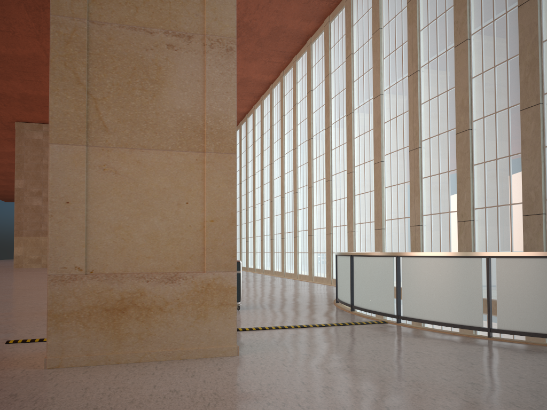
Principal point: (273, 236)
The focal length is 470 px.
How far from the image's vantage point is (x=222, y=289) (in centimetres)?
817

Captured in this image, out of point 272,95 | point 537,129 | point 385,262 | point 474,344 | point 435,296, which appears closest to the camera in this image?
point 474,344

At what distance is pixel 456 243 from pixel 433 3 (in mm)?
10536

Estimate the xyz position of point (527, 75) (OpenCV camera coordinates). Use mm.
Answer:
(8290, -5239, 15428)

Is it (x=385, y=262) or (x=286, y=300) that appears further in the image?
(x=286, y=300)

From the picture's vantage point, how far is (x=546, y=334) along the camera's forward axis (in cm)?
897

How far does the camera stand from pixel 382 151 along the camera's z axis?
80.4 ft

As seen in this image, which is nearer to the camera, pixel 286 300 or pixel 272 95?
pixel 286 300

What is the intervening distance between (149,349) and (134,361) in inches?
11.5

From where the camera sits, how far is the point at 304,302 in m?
16.5

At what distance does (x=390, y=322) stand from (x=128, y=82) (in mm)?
8099

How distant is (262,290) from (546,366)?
51.1 feet

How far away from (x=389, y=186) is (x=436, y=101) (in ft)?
16.6

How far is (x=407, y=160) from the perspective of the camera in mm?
22371

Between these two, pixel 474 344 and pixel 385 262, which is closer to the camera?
pixel 474 344

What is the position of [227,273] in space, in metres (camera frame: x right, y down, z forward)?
(-0.80, 0.65, 8.20)

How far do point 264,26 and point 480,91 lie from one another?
19.4 m

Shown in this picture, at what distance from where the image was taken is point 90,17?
7.73 meters

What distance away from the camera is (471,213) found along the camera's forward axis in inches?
707

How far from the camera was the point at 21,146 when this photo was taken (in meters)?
56.2

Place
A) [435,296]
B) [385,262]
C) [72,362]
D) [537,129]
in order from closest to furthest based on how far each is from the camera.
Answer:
[72,362], [435,296], [385,262], [537,129]

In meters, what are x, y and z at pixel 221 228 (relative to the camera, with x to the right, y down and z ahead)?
(-0.90, -0.13, 8.20)

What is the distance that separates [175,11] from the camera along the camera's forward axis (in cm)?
812
